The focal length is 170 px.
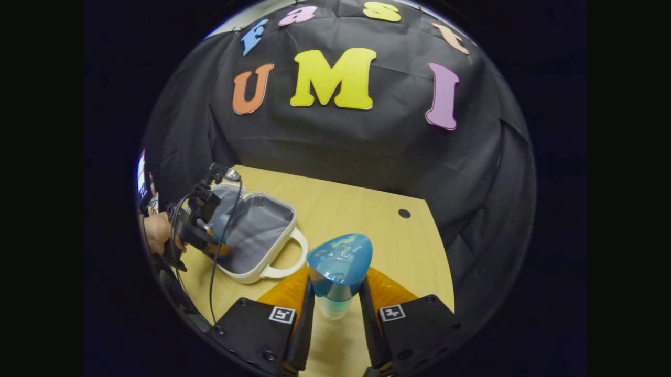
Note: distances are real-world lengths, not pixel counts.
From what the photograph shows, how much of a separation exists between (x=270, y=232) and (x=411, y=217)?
520 millimetres

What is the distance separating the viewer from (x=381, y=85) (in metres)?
0.477

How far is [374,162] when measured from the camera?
694mm

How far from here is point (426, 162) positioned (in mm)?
644

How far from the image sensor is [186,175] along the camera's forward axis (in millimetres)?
761

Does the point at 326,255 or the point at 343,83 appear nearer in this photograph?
the point at 326,255

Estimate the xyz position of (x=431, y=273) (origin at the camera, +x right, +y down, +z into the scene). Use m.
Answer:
(0.295, 0.229, 0.412)

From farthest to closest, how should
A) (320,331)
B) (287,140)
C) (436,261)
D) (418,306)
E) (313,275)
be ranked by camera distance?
(287,140) → (436,261) → (320,331) → (313,275) → (418,306)

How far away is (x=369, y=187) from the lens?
782 millimetres

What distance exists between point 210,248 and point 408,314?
1.205ft

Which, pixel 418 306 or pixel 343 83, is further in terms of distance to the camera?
pixel 343 83

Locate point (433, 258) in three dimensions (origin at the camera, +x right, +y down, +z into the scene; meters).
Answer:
(0.325, 0.196, 0.458)

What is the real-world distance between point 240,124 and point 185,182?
0.532 m

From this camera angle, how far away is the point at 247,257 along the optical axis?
0.388m

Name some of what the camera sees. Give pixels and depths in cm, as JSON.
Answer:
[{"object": "white suitcase", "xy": [251, 235], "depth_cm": 45.2}, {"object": "blue cap", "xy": [339, 259], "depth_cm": 9.9}, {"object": "looped white handle", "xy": [293, 256], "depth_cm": 42.4}, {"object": "light wooden desk", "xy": [361, 210], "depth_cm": 63.9}]

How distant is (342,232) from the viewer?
53.3 centimetres

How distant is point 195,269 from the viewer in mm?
331

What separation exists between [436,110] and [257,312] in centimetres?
77.4
